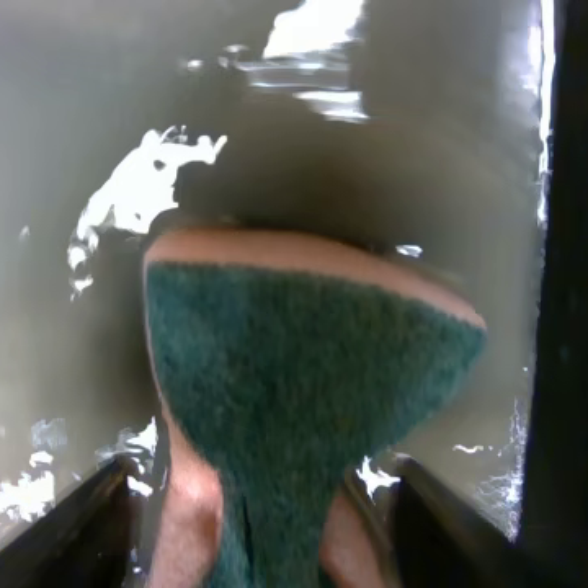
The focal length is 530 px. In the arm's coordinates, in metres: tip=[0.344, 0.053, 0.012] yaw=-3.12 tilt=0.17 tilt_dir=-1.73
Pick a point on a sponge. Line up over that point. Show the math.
Sponge: pixel (316, 348)
Where the gripper would land: (260, 486)
Gap right in the picture ~ 0.009 m
Gap up in the picture ~ 0.030 m
Picture right, in the arm's axes = (cos(yaw), sin(yaw)) = (cos(-3.12), sin(-3.12)) = (-1.000, -0.022)
Picture up, in the arm's axes = (-sin(yaw), cos(yaw)) = (0.022, -1.000)
Move = gap right * picture right + gap up * picture up = 0.009 * (-1.000, -0.022) + 0.030 * (0.022, -1.000) = (-0.008, -0.030) m
Target = tip + move = (0.344, 0.053) + (-0.008, -0.030) = (0.336, 0.023) m
Distance to move = sqrt((-0.008)**2 + (-0.030)**2) = 0.031 m
Lined up to begin with (within 0.02 m)? 0.031 >= 0.02, so no
